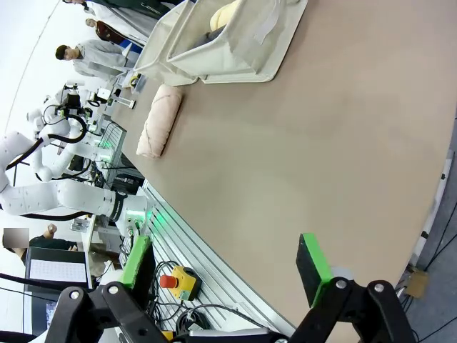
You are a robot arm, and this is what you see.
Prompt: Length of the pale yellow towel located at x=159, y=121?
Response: Approximately 8.3in.

